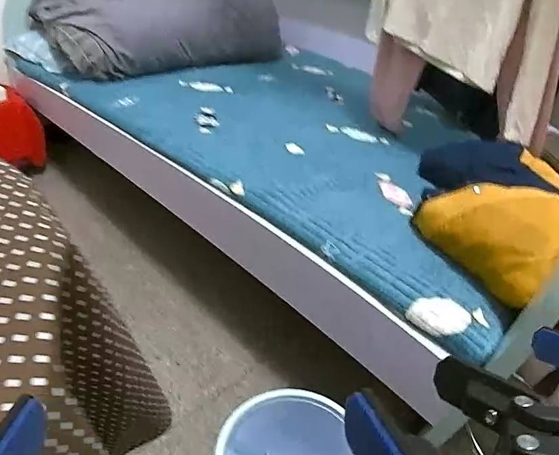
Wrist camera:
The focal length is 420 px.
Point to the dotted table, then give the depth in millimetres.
(x=28, y=307), 166 mm
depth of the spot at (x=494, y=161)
821 mm
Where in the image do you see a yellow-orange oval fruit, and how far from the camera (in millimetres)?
can't see any yellow-orange oval fruit
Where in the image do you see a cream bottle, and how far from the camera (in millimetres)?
not found
